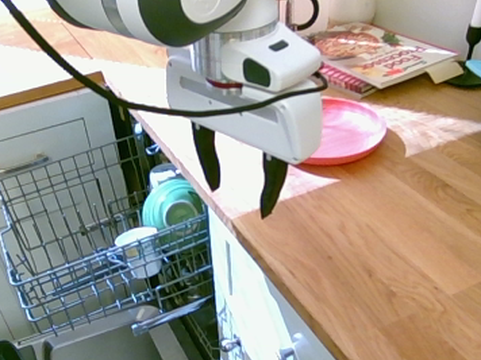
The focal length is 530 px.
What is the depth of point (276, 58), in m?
0.483
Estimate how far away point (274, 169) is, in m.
0.571
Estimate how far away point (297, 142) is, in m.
0.512
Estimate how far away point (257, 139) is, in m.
0.556
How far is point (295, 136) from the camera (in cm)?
51.0
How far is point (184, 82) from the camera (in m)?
0.603
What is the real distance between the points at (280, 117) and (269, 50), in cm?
6.4
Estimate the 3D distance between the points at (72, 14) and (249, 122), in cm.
20.1
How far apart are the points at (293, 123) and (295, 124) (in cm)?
0.2
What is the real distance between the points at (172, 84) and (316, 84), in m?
0.182
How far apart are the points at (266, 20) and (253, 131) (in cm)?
11.1
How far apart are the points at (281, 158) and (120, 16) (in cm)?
22.7
